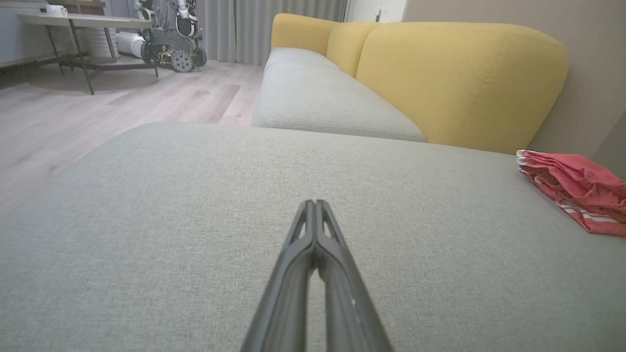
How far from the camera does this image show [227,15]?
307.5 centimetres

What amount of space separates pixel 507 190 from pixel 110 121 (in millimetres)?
1729

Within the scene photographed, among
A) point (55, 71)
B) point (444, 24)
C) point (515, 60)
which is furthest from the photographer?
point (55, 71)

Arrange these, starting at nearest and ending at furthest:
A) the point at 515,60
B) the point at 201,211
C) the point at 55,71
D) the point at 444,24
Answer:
the point at 201,211 → the point at 515,60 → the point at 444,24 → the point at 55,71

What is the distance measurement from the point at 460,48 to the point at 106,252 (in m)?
0.966

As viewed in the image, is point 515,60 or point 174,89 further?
point 174,89

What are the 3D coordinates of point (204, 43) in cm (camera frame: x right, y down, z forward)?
(-147.6, -195.1, 320.8)

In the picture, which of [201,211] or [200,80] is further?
[200,80]

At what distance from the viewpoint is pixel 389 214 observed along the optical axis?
1.023 ft

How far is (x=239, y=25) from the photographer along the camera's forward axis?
3.158m

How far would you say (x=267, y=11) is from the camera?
3.110 m

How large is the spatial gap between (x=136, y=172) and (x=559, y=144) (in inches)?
42.39

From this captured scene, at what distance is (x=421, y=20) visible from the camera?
147.0 centimetres

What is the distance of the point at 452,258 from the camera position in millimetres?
270

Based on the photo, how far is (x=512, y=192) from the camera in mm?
409

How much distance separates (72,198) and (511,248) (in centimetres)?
54.1

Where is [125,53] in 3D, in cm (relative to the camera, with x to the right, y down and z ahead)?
(-219.5, -156.4, 270.9)

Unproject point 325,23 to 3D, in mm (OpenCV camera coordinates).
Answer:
(136, -1761, 2543)

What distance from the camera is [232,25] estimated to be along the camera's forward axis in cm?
313.9

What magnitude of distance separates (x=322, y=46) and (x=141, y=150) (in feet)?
8.866

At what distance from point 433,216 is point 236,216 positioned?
254mm

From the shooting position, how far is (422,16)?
1462mm

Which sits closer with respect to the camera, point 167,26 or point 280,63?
point 280,63
